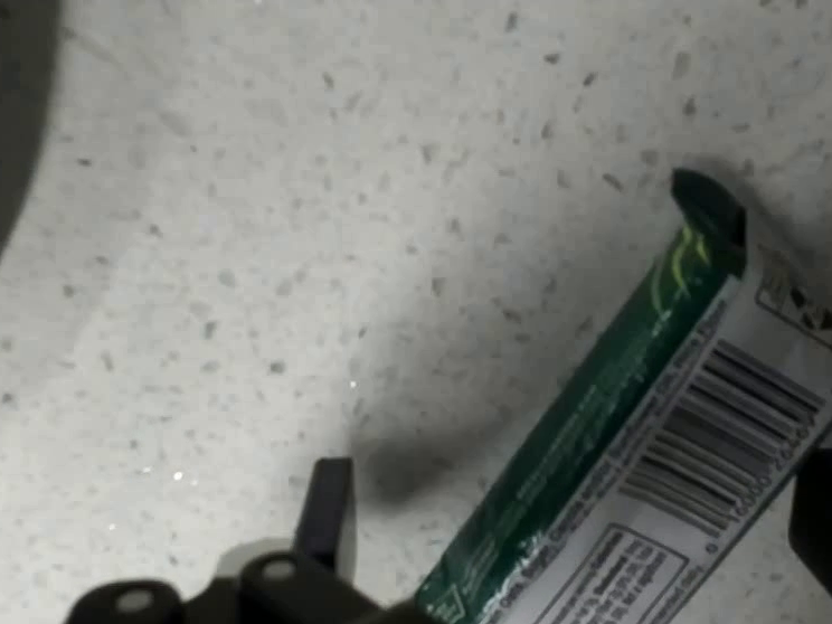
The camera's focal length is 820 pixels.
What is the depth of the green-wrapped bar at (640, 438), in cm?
14.9
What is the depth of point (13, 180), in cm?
13.6
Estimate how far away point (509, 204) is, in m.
0.146
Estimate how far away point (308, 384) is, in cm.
15.7
